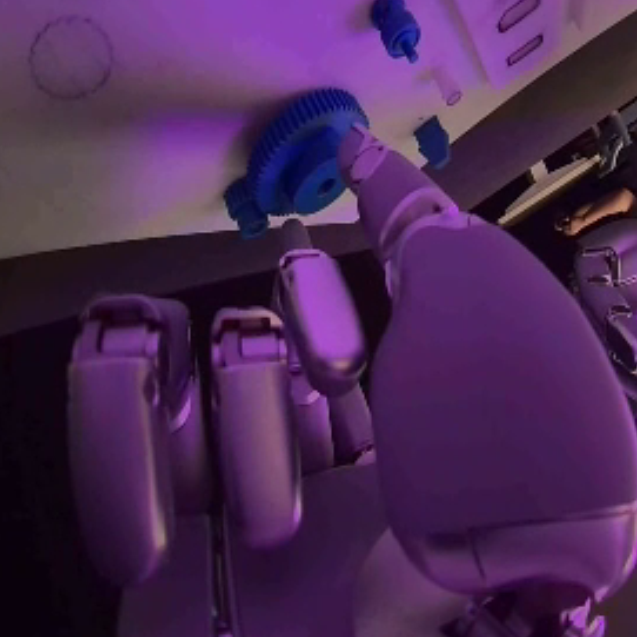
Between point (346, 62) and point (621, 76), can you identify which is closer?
point (346, 62)

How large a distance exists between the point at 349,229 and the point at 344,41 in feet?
0.786

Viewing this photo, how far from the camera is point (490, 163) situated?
13.29 inches

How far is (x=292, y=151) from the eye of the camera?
4.91 inches

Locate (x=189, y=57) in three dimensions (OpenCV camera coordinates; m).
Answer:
(-0.042, -0.060, 0.079)

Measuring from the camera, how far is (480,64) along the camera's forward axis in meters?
0.132

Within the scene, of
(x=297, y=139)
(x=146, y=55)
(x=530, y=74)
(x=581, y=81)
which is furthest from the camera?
(x=581, y=81)

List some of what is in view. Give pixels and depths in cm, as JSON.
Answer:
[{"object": "small blue peg", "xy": [393, 24], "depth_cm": 8.4}, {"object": "blue gear", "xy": [306, 151], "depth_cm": 12.6}]

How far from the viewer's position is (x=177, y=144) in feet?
0.360

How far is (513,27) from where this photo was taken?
0.331ft

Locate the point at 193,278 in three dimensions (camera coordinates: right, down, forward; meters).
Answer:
(-0.101, -0.024, 0.250)

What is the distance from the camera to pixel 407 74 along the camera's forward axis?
0.415ft

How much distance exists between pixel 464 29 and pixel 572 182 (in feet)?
5.054

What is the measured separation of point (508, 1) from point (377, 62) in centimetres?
6.1

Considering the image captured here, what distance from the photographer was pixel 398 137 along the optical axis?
0.182 m

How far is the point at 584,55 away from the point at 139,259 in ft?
1.122

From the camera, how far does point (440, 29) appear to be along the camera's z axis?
104mm

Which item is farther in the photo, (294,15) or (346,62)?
(346,62)
